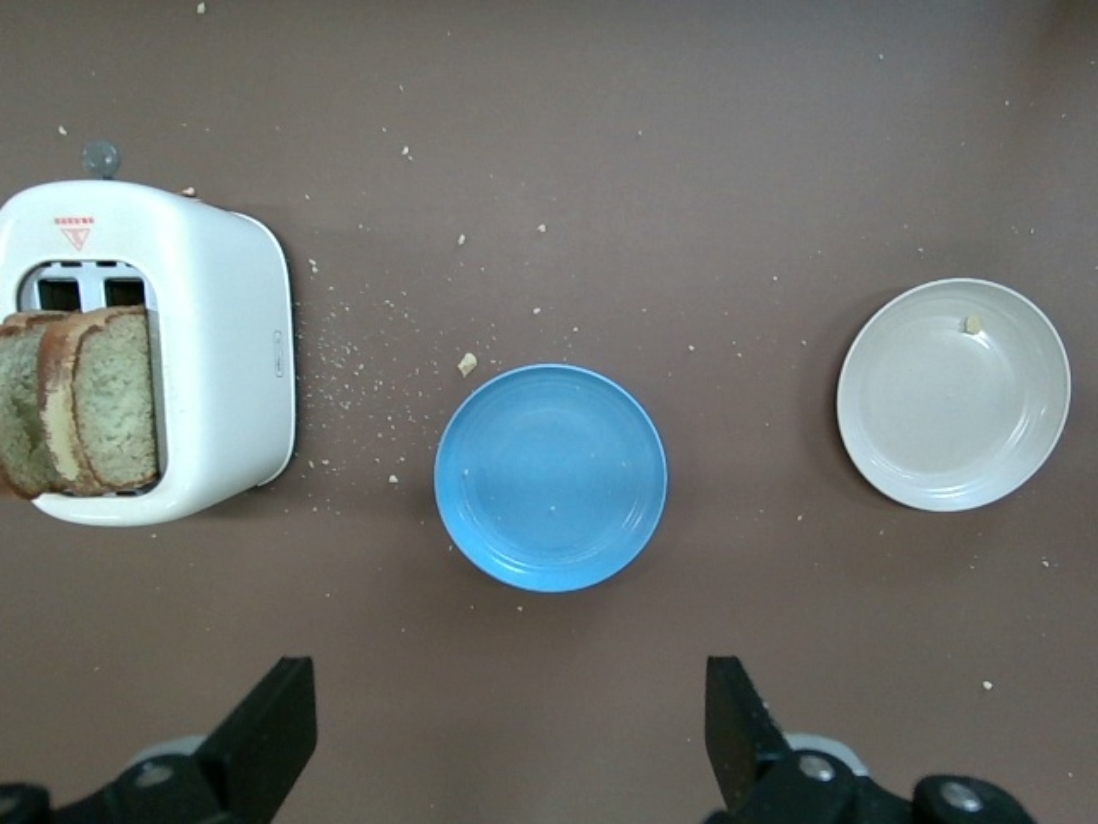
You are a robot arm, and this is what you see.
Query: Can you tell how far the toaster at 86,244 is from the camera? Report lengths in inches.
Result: It's 16.1 inches away.
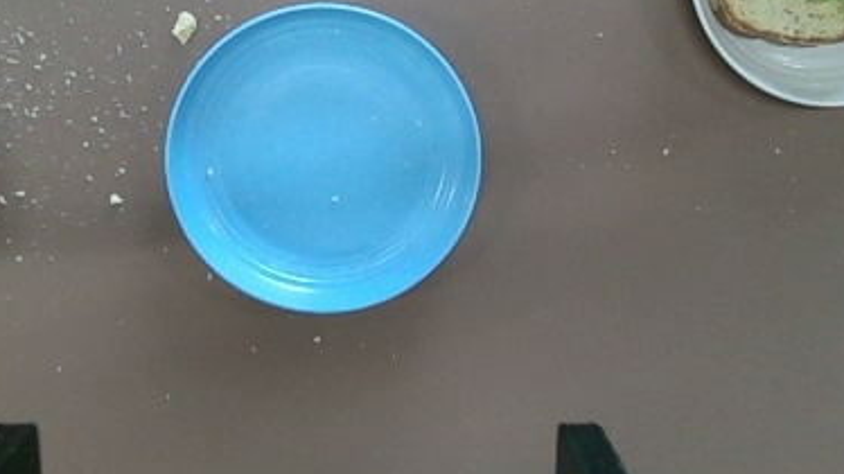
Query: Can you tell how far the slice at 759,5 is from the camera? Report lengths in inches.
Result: It's 21.4 inches away.
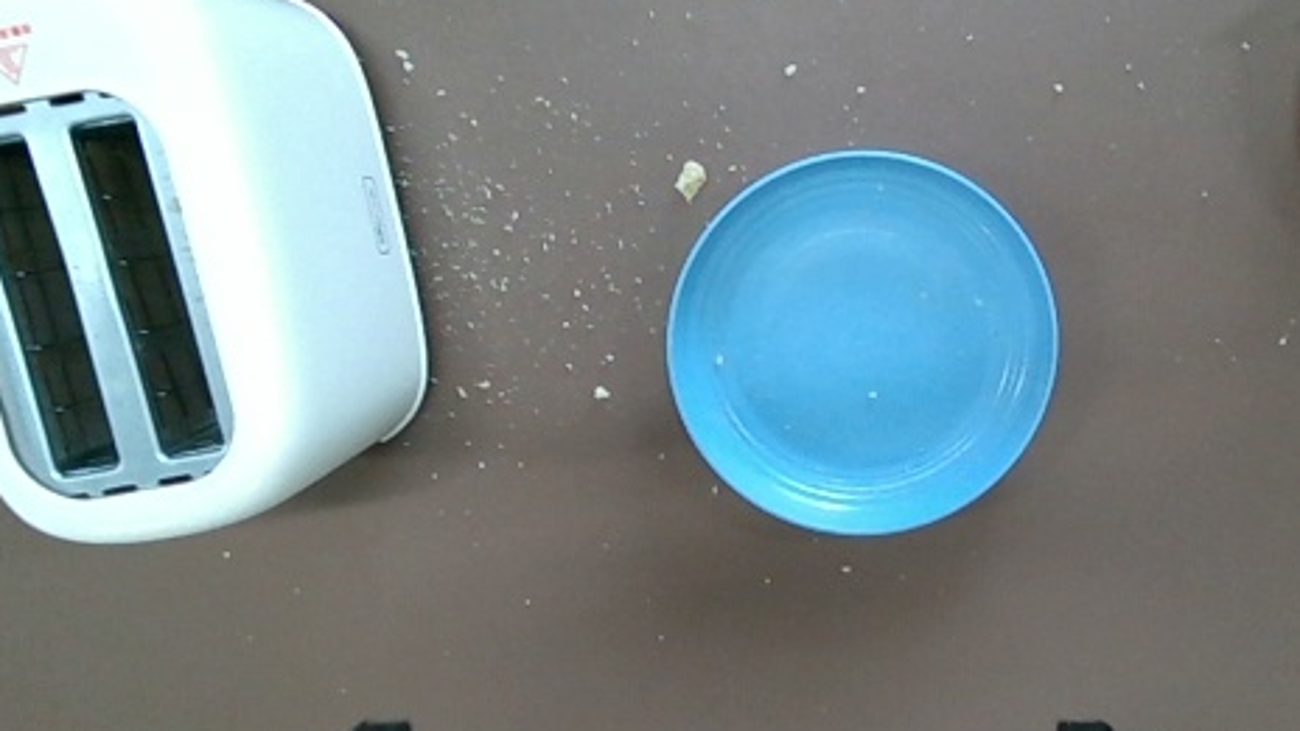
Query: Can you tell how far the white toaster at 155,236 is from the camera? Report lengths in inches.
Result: It's 16.3 inches away.
